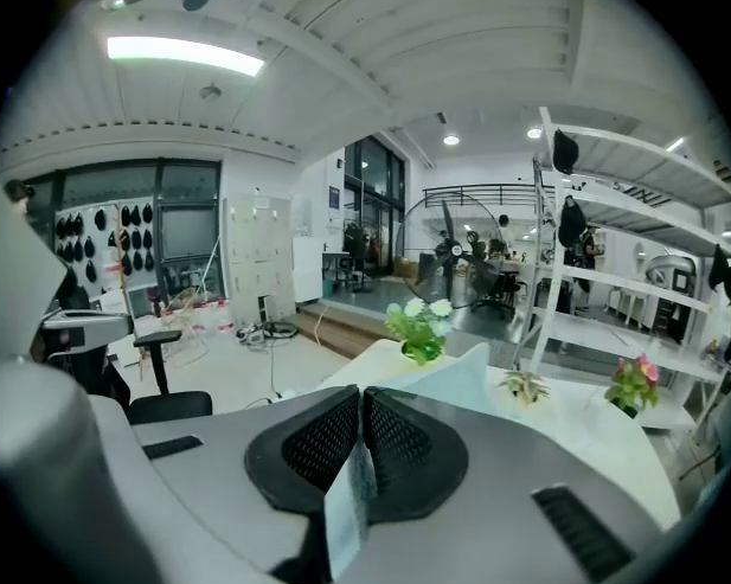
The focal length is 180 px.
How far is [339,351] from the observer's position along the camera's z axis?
179.3 centimetres

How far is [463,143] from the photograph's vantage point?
4.649 metres

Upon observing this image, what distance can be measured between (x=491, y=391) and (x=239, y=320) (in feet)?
8.378

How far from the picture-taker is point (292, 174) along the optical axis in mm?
2685

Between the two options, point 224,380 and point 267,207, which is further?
point 267,207

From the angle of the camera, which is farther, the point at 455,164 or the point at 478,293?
the point at 455,164

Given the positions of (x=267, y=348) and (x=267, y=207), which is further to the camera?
(x=267, y=207)

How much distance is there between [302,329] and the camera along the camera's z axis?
215.6 cm

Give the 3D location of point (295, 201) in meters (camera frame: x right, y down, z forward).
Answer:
(-1.106, -1.444, 2.586)

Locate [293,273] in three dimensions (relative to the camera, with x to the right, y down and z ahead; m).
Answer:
(-1.085, -0.290, 2.573)

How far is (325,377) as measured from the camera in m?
1.421

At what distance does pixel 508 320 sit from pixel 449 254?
5.019 ft

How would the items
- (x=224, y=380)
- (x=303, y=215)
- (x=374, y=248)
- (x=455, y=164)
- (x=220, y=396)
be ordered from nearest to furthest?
(x=220, y=396) < (x=224, y=380) < (x=303, y=215) < (x=374, y=248) < (x=455, y=164)

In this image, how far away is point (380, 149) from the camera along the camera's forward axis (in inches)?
195.41

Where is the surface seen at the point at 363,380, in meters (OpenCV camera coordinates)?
(-0.005, 0.186, 0.349)

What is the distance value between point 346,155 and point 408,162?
309.9 cm

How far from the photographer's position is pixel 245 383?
4.045 feet

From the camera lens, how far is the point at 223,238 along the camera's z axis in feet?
6.475

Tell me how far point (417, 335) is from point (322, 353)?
1.683 meters

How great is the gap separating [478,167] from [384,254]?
4.746 metres

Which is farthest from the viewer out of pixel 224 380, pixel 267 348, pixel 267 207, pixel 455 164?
pixel 455 164

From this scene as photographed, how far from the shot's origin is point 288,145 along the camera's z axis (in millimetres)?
2345

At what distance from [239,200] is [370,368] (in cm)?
249.1
